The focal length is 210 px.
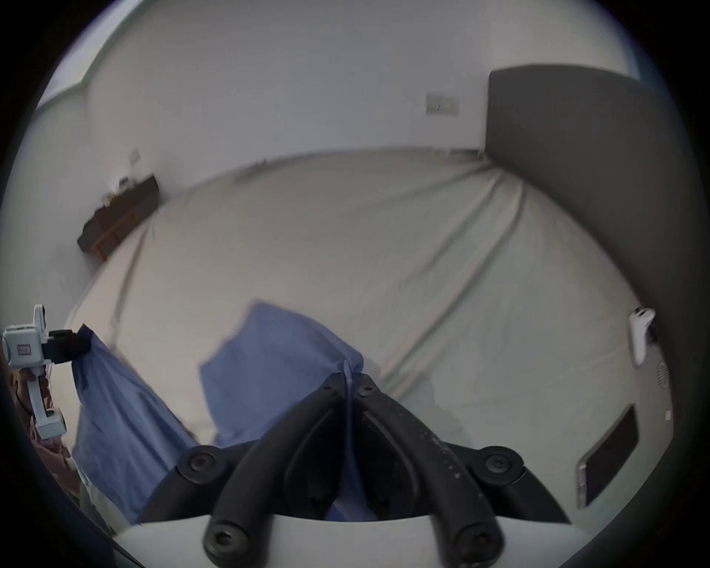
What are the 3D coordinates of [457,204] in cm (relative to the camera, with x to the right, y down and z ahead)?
(23.0, -17.9, 41.2)

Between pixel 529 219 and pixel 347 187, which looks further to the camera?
pixel 347 187

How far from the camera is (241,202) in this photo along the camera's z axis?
1.882 feet

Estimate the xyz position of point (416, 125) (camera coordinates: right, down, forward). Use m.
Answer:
(0.312, -0.810, 0.840)

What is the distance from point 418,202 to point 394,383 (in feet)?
1.263

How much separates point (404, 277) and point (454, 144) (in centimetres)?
105.9

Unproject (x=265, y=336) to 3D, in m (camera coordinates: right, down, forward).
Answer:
(-0.101, 0.059, 0.220)

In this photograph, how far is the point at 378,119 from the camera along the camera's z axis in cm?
84.1

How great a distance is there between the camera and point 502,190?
47.7cm

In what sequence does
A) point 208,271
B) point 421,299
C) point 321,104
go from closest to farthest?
point 421,299
point 208,271
point 321,104

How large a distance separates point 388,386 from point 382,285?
0.432 ft

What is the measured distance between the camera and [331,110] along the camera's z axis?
813mm

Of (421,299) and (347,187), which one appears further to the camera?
(347,187)

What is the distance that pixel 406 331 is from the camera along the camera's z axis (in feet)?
0.733

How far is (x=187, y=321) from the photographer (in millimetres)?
258

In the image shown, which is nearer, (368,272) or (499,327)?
(499,327)

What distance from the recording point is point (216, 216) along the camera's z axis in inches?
20.74

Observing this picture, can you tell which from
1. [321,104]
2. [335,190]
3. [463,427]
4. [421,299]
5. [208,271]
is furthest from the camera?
[321,104]

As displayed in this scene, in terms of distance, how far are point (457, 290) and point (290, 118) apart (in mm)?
1155

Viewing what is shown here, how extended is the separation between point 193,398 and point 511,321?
1.306 ft

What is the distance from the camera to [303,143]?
0.944m

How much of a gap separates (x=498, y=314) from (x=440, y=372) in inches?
4.34

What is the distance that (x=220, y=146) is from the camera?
0.917 m
